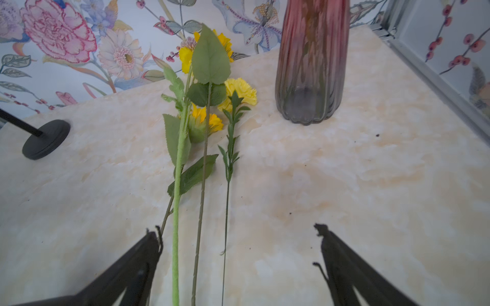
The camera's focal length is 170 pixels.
I need the approach-axis distance from the fingertips to the pink vase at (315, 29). Measure in mm. No need to be exact.
Estimated 168 millimetres.
Looking at the image, is the pink vase situated on the gripper's left or right?
Right for the pink vase.
Right or left: which way to slide the gripper toward the yellow flower stem at (208, 105)?
Hmm, left.
